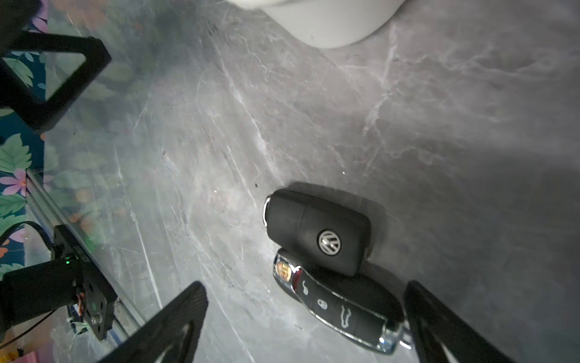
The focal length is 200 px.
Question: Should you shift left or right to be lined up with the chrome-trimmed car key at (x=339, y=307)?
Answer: In this image, the chrome-trimmed car key at (x=339, y=307) sits on the gripper's right.

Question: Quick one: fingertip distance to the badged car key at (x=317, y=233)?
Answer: Measured from the fingertips, the badged car key at (x=317, y=233) is 2.9cm away.

